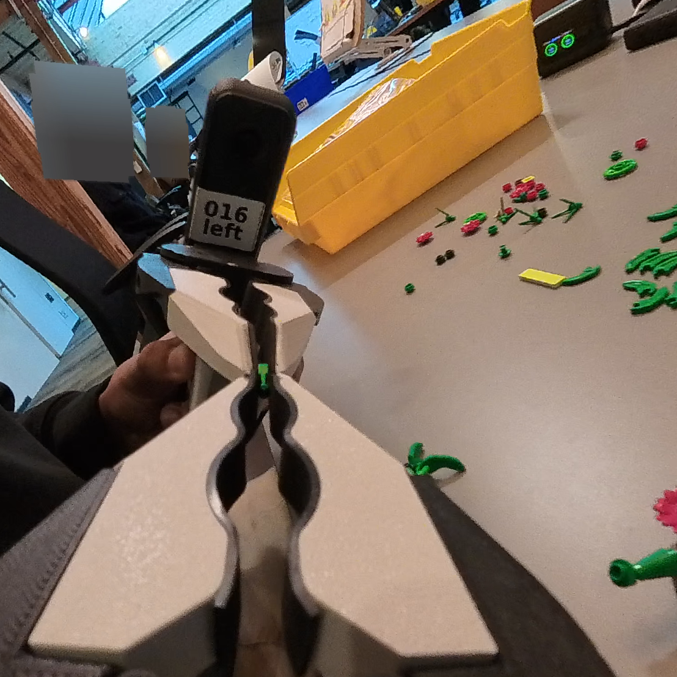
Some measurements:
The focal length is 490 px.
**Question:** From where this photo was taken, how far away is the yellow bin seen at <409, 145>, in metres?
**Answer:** 0.570

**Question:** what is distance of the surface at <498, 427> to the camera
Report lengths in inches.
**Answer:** 9.5

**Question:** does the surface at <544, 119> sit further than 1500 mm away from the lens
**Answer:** no

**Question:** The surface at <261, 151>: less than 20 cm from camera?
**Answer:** no

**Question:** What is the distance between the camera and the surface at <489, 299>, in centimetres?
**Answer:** 34.4

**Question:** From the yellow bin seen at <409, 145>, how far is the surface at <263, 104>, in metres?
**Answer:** 0.343

